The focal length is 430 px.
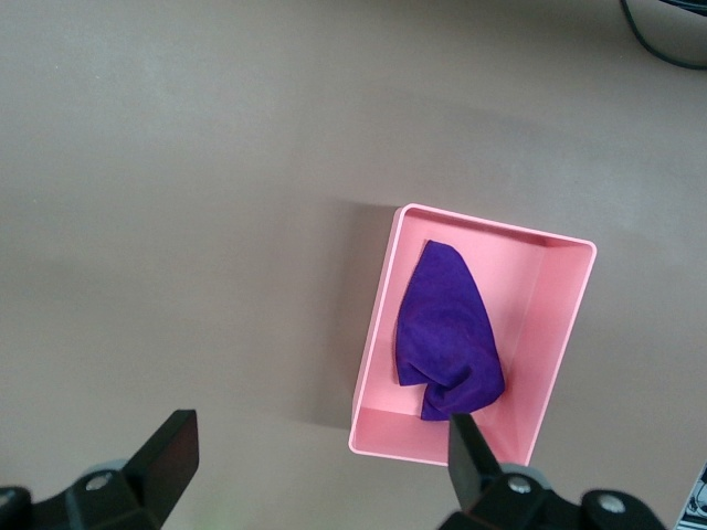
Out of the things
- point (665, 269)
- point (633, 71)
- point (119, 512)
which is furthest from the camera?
point (665, 269)

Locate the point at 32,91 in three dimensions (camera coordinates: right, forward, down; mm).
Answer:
(-401, 525, -218)

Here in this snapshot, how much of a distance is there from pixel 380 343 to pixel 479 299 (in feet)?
0.51

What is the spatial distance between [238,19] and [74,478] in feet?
2.27

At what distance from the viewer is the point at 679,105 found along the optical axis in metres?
0.57

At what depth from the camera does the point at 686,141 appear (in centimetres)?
58.2

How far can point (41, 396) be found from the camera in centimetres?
60.7

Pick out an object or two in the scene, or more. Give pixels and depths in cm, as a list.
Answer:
- pink bin (554, 330): 55.2 cm

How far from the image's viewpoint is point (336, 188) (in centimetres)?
56.9

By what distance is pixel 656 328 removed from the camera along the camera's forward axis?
637mm

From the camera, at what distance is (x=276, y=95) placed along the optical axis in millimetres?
541

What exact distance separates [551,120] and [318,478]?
0.62 metres

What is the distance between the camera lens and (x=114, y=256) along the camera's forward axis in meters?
0.57

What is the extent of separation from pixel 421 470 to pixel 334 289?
0.33 m

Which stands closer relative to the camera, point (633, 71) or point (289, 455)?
point (633, 71)

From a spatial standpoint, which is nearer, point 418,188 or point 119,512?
point 119,512

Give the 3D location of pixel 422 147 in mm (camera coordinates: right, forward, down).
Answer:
(87, 565, -158)

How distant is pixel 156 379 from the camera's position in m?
0.61
